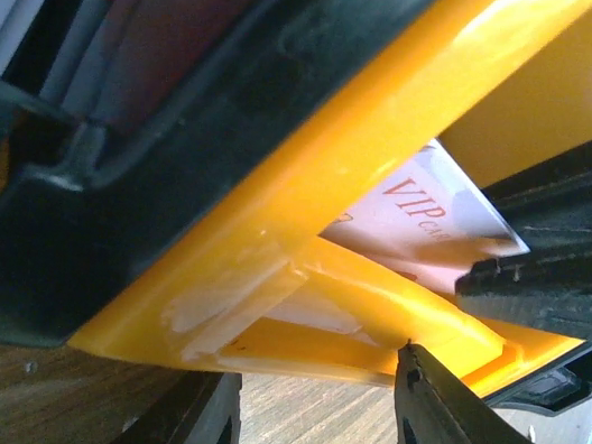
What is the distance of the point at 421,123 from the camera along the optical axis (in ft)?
0.124

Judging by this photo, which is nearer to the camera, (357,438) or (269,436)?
(269,436)

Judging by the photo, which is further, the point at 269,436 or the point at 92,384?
the point at 269,436

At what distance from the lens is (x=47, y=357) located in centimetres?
7.6

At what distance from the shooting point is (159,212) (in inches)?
1.54

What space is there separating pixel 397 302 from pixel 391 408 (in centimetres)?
10.2

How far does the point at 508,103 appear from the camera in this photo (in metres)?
0.144

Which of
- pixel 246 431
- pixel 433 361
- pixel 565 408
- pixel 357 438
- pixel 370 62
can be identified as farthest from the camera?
pixel 565 408

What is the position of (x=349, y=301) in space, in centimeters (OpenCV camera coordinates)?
(0.8, 1.2, 7.0)

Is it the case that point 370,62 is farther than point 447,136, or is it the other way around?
point 447,136

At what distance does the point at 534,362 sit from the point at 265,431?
0.073 meters

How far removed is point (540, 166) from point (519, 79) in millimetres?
78

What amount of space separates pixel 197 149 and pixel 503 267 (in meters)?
0.065

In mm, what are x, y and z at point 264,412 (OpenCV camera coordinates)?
(-8, 49, 113)

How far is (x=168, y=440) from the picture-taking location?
2.38 inches

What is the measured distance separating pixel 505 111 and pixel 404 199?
0.098 metres

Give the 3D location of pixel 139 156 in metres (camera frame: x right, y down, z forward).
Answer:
(-0.012, -0.005, 0.035)

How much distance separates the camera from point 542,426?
1.038 feet

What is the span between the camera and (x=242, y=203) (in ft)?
0.127

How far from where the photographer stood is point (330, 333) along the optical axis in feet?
0.256

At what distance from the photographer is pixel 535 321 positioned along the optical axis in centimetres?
8.3

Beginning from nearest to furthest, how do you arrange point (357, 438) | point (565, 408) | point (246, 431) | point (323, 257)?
point (323, 257), point (246, 431), point (357, 438), point (565, 408)
